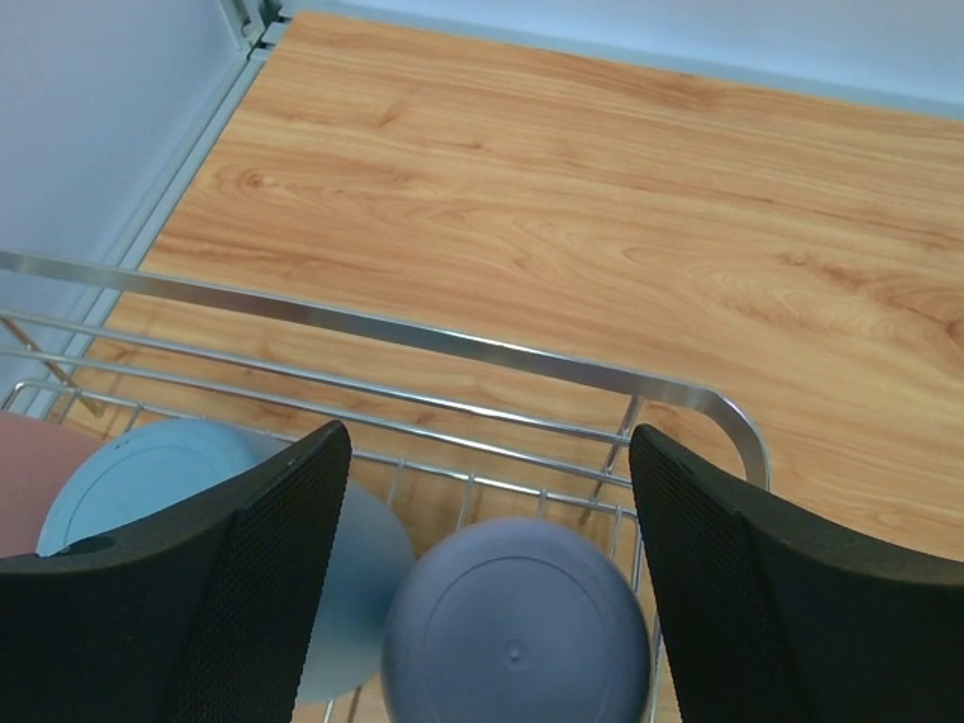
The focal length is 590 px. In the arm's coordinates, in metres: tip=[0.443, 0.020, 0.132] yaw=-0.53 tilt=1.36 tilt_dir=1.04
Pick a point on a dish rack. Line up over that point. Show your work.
Dish rack: at (473, 458)
Going straight down, the gripper lands at: (495, 543)
Offset right in the picture ≈ -0.009 m
Offset up in the picture ≈ 0.037 m
Picture right, in the arm's axes = (cos(yaw), sin(yaw)) = (cos(-0.53), sin(-0.53)) = (0.863, -0.506)
Picture up, in the arm's axes = (-sin(yaw), cos(yaw)) = (0.506, 0.863)
Move = offset right × picture right + offset up × picture up = -0.009 × (0.863, -0.506) + 0.037 × (0.506, 0.863) = (0.011, 0.036) m
Target = tip + move = (0.443, 0.020) + (0.011, 0.036) = (0.454, 0.056) m
Length of the move = √(0.011² + 0.036²) = 0.038 m
Lined up already (within 0.02 m)? 0.038 ≥ 0.02, so no
